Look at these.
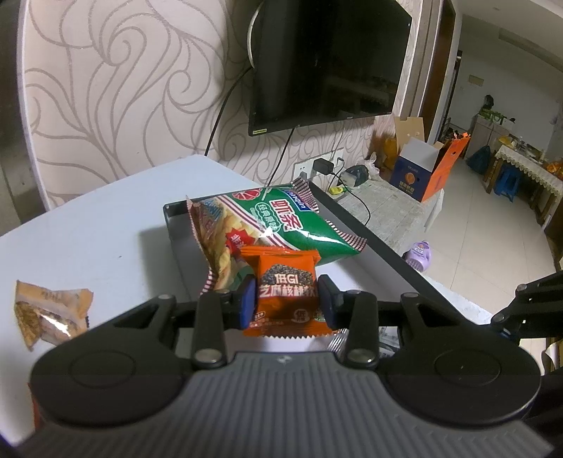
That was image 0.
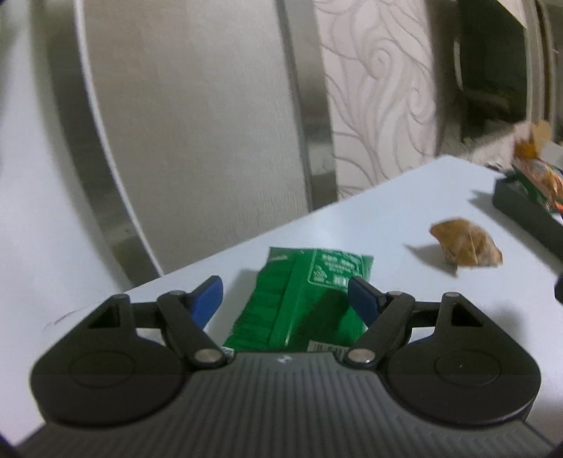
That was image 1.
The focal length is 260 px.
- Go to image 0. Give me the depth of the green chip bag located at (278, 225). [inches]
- Roughly 7.5 inches.
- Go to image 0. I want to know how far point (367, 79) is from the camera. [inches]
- Roughly 32.4 inches.
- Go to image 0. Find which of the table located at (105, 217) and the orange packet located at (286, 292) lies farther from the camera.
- Farther: the table
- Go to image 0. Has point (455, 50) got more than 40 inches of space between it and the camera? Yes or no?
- yes
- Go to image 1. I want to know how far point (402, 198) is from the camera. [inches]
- Looks like 14.3 inches.
